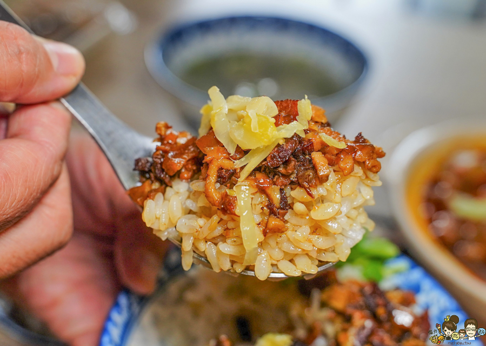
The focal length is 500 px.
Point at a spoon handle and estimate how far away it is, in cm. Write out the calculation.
Position in the image: (109, 134)
Endpoints: (72, 90), (137, 180)
Apparent size = sqrt((137 - 72)^2 + (180 - 90)^2) = 111 px
True size ≈ 3.5 cm
Distance = focal length * true size / apparent size = 500 * 3.5 / 111 = 15.8 cm
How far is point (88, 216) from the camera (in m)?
0.184
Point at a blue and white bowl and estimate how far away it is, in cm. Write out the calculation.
Position in the image: (255, 43)
Endpoints: (145, 53), (366, 60)
Apparent size = sqrt((366 - 145)^2 + (60 - 53)^2) = 221 px
True size ≈ 10.7 cm
Distance = focal length * true size / apparent size = 500 * 10.7 / 221 = 24.2 cm
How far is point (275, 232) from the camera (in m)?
0.133
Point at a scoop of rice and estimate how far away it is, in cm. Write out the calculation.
Position in the image: (259, 188)
Endpoints: (134, 188), (380, 184)
Apparent size = sqrt((380 - 134)^2 + (188 - 184)^2) = 246 px
True size ≈ 6.5 cm
Distance = focal length * true size / apparent size = 500 * 6.5 / 246 = 13.2 cm
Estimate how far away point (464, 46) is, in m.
0.329
